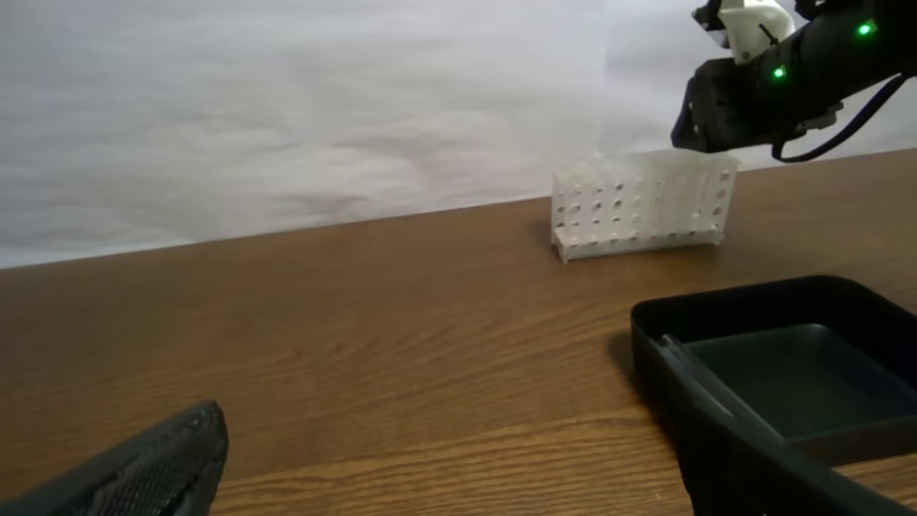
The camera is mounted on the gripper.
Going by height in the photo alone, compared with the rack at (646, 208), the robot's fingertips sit lower.
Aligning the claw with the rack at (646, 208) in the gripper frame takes 0.179 m right and 0.092 m down.
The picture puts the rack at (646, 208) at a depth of 0.475 m.
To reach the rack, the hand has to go right.
